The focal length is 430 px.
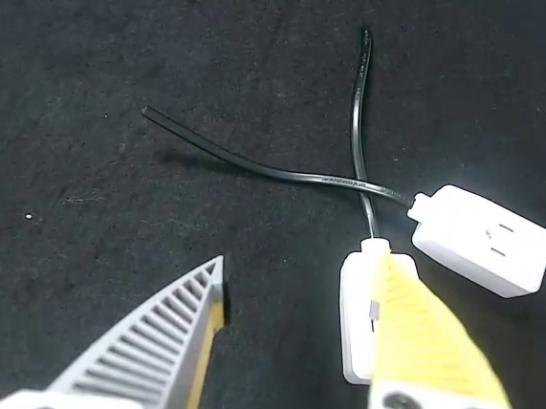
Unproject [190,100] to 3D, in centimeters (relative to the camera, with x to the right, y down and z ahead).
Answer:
(-4.1, -5.2, 21.6)

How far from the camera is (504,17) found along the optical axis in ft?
0.824

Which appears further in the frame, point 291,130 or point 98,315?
point 291,130

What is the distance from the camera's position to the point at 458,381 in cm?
8.4

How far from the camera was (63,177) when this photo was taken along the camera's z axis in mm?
198

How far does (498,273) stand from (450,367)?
0.106 metres

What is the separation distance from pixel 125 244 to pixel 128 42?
110 mm

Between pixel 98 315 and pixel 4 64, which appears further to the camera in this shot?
pixel 4 64

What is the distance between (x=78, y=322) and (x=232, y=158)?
9.7 cm

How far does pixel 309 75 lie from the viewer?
0.745ft

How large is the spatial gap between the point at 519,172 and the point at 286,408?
15.5 centimetres

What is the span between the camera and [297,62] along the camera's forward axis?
0.753 ft

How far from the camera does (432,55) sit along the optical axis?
0.780 feet

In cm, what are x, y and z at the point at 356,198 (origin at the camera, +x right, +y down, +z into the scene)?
(3.9, -0.3, 20.6)

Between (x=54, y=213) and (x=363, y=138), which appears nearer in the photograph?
(x=54, y=213)

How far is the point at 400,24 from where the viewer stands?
244 millimetres

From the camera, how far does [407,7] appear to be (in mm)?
248

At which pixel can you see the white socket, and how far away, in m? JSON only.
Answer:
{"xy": [482, 238], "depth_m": 0.182}
